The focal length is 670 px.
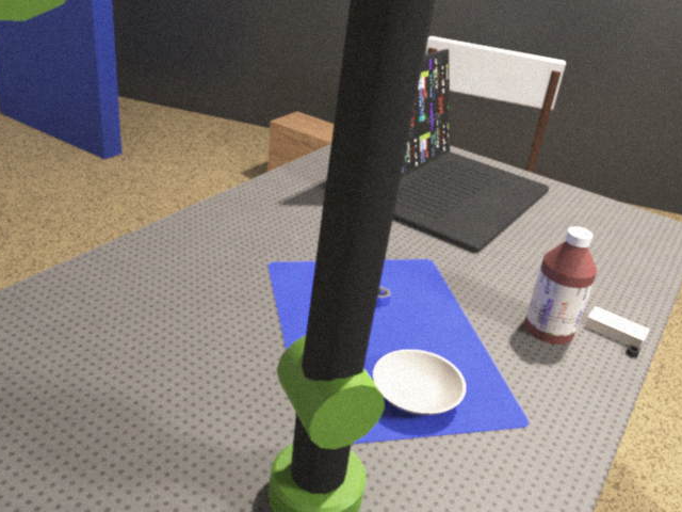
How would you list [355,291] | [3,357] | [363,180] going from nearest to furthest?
[363,180], [355,291], [3,357]

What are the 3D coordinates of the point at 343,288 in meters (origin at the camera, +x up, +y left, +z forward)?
(-0.023, -0.002, 0.482)

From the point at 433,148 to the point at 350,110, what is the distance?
0.95 metres

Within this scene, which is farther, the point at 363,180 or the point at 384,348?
the point at 384,348

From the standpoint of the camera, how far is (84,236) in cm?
244.7

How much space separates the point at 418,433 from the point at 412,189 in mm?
602

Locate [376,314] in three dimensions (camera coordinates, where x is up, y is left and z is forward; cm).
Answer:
(-7.8, -4.8, 89.5)

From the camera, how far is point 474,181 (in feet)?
4.22

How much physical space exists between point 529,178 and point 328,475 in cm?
94.9

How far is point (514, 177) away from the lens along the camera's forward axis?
4.365ft

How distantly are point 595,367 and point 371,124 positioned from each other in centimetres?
57.3

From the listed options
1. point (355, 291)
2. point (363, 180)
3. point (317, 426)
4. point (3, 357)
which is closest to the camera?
point (363, 180)

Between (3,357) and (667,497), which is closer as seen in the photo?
(3,357)

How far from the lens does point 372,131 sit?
16.62 inches

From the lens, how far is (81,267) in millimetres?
920

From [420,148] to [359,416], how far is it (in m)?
0.85

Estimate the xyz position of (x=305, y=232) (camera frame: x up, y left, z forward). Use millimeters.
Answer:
(39, 57, 1070)

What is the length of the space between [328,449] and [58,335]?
1.315 feet

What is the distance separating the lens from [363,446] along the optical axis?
69.2cm

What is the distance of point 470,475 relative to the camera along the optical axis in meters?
0.67

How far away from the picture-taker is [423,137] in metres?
1.31

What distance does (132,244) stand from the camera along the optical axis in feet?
3.22

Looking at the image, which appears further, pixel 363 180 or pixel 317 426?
pixel 317 426
